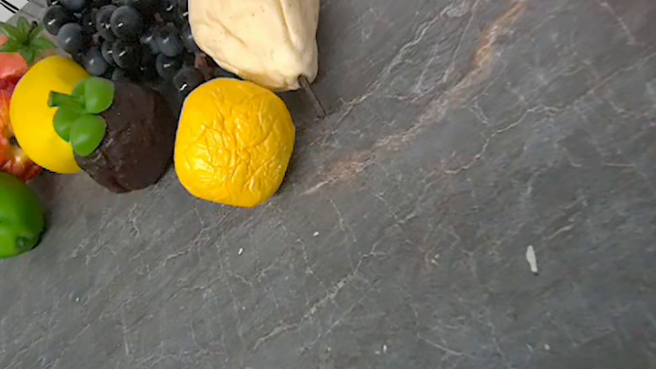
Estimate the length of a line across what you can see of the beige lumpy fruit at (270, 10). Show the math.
True size ≈ 6.4 cm
Edges: (189, 10), (317, 10)
Apparent size = 317 − 189 = 128 px
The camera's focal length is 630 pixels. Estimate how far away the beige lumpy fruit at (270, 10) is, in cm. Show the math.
Depth = focal length × true size ÷ apparent size = 630 × 6.4 ÷ 128 = 31.5 cm
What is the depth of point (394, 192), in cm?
26.3
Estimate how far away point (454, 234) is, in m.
0.237
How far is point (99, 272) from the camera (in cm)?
38.5
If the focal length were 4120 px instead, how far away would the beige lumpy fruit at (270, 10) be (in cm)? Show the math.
Depth = focal length × true size ÷ apparent size = 4120 × 6.4 ÷ 128 = 206.0 cm
